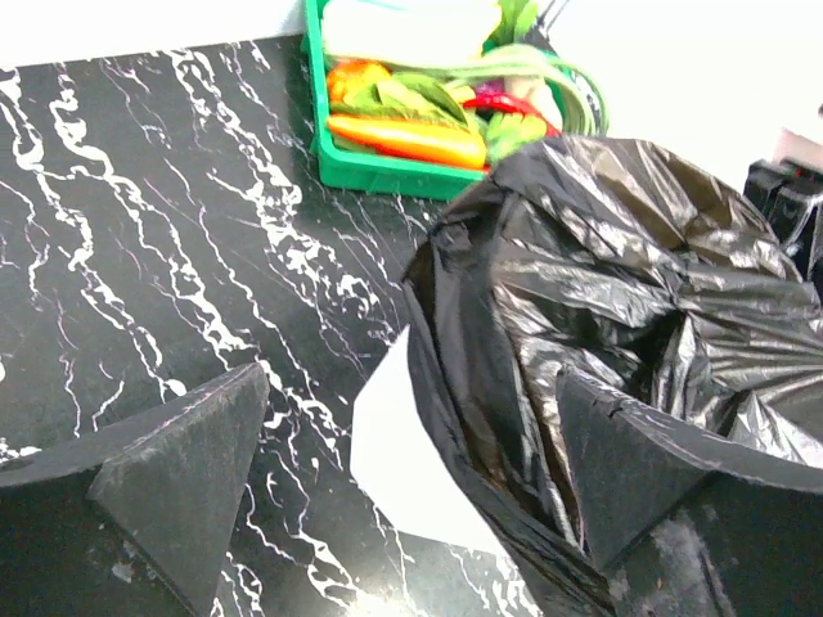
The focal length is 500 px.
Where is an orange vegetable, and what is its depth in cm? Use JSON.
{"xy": [416, 140], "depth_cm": 50.9}
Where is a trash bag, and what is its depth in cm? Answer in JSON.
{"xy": [598, 256], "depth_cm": 19.6}
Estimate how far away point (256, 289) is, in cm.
45.6
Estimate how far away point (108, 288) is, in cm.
40.5
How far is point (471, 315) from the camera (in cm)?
19.0
